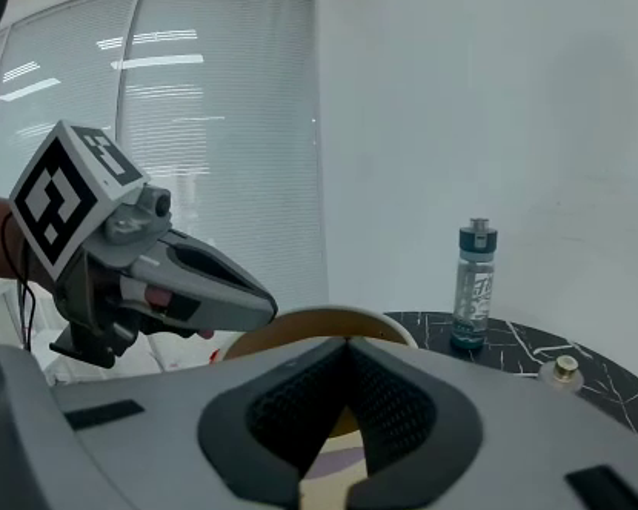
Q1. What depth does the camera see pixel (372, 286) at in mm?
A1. 1230 millimetres

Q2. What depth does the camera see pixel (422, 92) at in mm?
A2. 695 millimetres

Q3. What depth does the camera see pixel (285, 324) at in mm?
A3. 273 millimetres

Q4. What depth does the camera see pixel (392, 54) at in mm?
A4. 789 millimetres

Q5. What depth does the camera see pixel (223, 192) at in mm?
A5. 1147 millimetres

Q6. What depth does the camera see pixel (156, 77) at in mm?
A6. 894 millimetres

